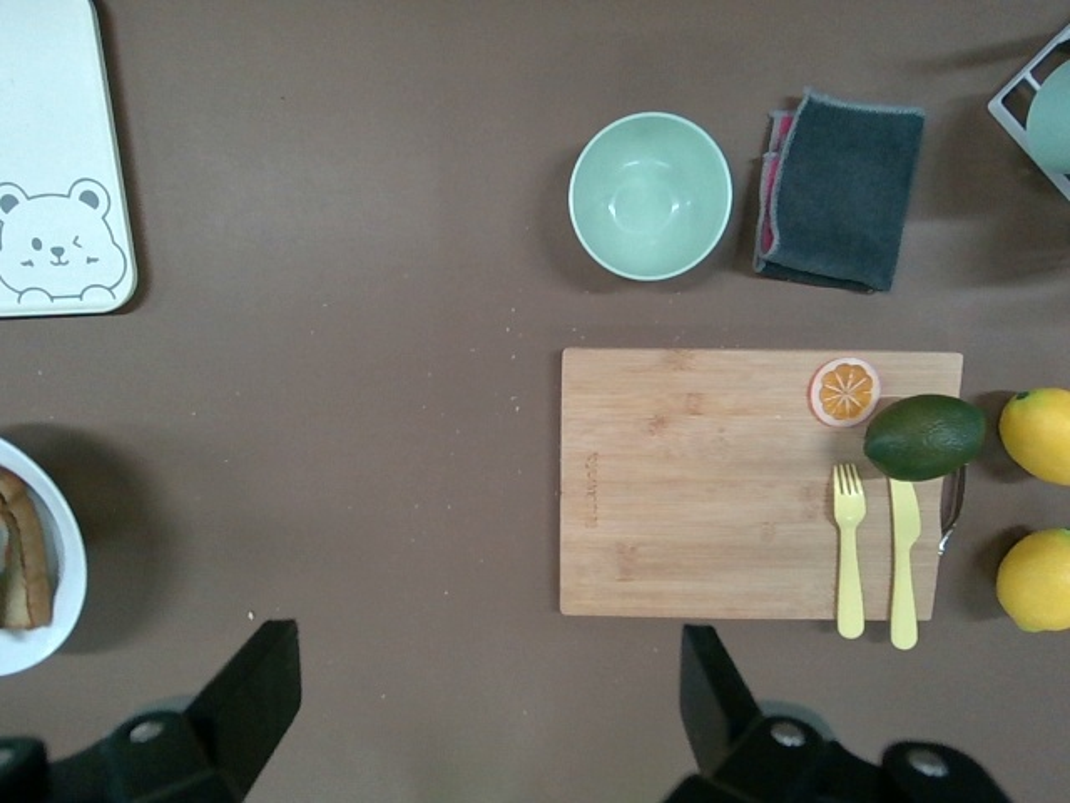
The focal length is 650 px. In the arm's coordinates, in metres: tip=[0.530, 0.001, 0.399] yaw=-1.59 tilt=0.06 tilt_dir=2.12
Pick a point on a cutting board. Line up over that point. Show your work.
Cutting board: pixel (721, 485)
Spot straight below the gripper: (546, 404)
Error right in the picture ≈ 0.149 m
Error up in the picture ≈ -0.069 m
Picture right, in the arm's axes = (cos(yaw), sin(yaw)) = (cos(-1.59), sin(-1.59)) = (-0.019, -1.000)
Picture up, in the arm's axes = (-sin(yaw), cos(yaw)) = (1.000, -0.019)
Move = error right * picture right + error up * picture up = 0.149 * (-0.019, -1.000) + (-0.069) * (1.000, -0.019) = (-0.072, -0.148) m
New position = tip + move = (0.530, 0.001) + (-0.072, -0.148) = (0.458, -0.147) m
Distance to move = sqrt((-0.072)^2 + (-0.148)^2) = 0.165 m
Lined up before the move (within 0.02 m)? 0.165 >= 0.02, so no
